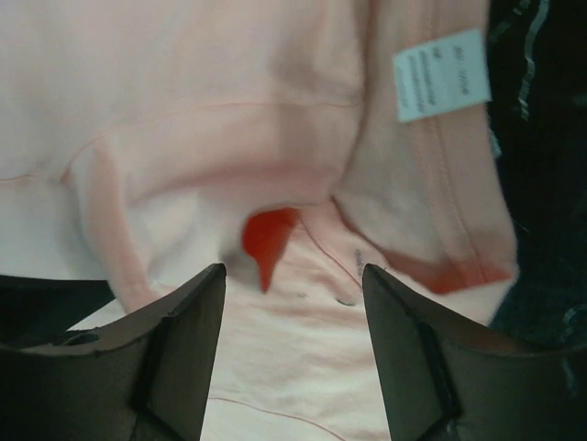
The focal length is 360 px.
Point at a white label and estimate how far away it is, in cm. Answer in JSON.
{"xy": [440, 74], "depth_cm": 12.8}
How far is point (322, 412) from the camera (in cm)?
23.2
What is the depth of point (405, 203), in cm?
15.9
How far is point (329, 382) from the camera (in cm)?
21.9
